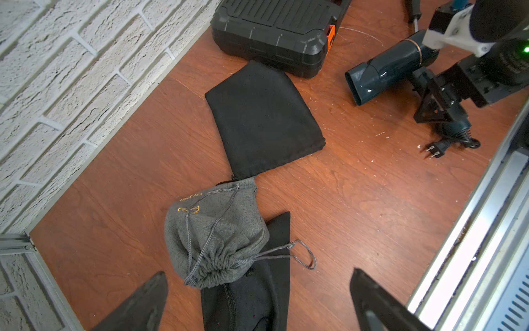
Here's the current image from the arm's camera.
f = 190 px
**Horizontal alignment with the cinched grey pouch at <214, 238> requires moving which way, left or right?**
left

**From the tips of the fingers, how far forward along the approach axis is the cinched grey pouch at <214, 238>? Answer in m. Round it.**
0.11m

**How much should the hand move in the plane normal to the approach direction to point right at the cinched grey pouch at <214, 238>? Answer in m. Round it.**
0.06m to the left, then 0.09m down

